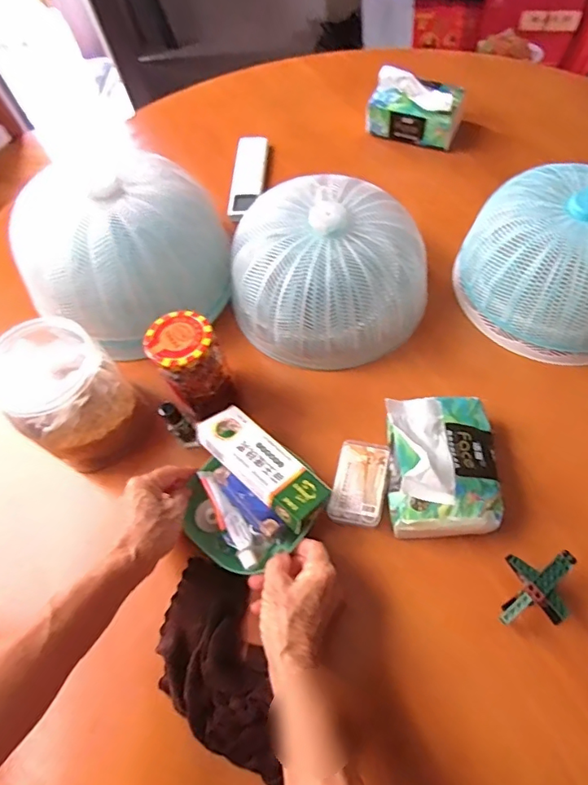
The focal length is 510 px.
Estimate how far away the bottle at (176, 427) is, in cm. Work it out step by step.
Opposite edges: (159, 405), (200, 446)
Real size ~ 6.2 cm
Apparent size = sqrt((200 - 159)**2 + (446 - 405)**2) = 58 px
Distance = focal length * real size / apparent size = 510 * 6.2 / 58 = 54.5 cm
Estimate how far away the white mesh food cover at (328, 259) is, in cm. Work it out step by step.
Opposite edges: (230, 269), (427, 269)
Real size ~ 23.5 cm
Apparent size = 427 - 230 = 197 px
Distance = focal length * real size / apparent size = 510 * 23.5 / 197 = 60.8 cm
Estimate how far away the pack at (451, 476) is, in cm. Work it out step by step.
Opposite edges: (444, 397), (444, 536)
Real size ~ 14.1 cm
Apparent size = 536 - 397 = 139 px
Distance = focal length * real size / apparent size = 510 * 14.1 / 139 = 51.7 cm
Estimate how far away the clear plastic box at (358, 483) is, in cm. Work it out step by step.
Opposite edges: (365, 442), (350, 524)
Real size ~ 8.6 cm
Apparent size = sqrt((365 - 350)**2 + (524 - 442)**2) = 83 px
Distance = focal length * real size / apparent size = 510 * 8.6 / 83 = 52.8 cm
